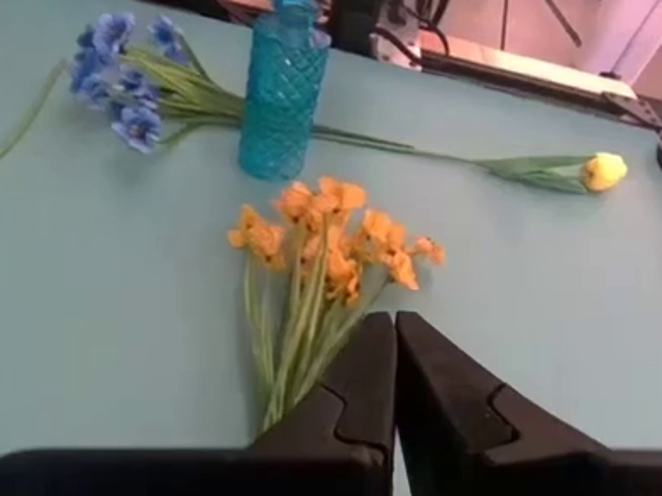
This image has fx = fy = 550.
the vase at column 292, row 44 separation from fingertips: 12.1 inches.
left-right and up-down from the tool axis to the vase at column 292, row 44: 1.8 inches to the left, then 2.0 inches up.
